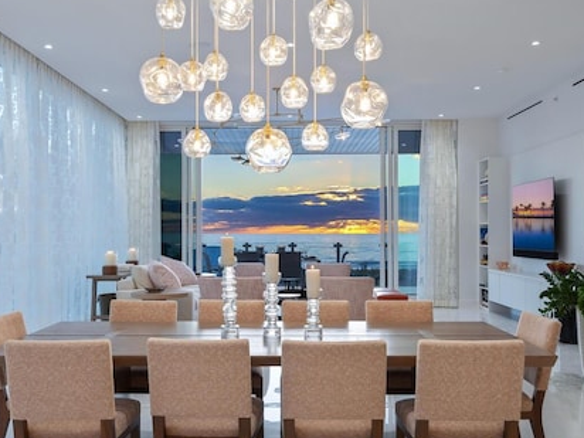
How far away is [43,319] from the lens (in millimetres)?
6496

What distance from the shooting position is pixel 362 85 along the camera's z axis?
2.96 m

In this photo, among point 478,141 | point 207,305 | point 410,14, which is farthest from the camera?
point 478,141

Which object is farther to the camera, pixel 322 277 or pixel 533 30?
pixel 322 277

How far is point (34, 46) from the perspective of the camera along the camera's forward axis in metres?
5.88

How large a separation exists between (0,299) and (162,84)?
3537 mm

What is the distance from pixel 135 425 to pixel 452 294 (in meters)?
7.91

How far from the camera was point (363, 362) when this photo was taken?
2.43 m

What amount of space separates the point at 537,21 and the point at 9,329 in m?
4.81

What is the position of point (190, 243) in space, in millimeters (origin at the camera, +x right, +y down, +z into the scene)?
(-1750, 418, 10252)

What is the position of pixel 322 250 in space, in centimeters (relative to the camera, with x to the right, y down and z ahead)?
(72, 74, 1418)

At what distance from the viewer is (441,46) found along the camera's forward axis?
5.95m

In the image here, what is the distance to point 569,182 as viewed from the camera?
7150 millimetres

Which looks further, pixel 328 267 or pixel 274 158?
pixel 328 267

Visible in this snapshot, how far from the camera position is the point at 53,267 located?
6.75 m

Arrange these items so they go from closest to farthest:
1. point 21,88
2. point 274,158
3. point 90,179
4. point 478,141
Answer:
point 274,158 < point 21,88 < point 90,179 < point 478,141

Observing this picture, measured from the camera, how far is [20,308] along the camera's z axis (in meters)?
5.94

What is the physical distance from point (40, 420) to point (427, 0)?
159 inches

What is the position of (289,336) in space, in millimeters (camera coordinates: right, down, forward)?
(-13, 629, 3184)

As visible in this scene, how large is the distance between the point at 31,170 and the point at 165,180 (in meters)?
4.27

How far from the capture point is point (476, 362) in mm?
2421

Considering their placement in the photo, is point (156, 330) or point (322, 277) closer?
point (156, 330)

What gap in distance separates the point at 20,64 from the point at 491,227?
22.4 ft
